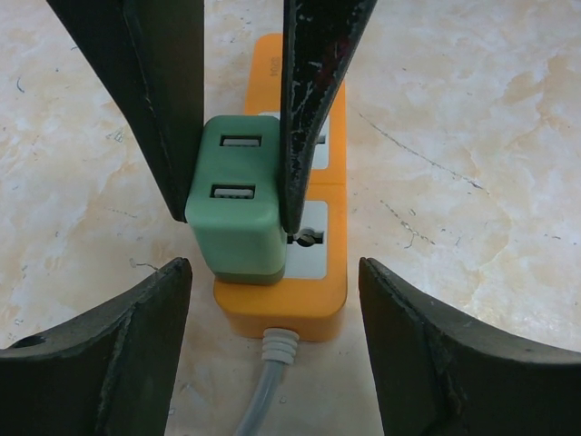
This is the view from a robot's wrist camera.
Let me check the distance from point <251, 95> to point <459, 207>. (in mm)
114
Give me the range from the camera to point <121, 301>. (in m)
0.100
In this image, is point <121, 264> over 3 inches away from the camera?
Yes
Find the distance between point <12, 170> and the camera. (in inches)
8.9
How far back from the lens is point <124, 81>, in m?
0.081
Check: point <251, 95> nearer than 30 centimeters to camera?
Yes
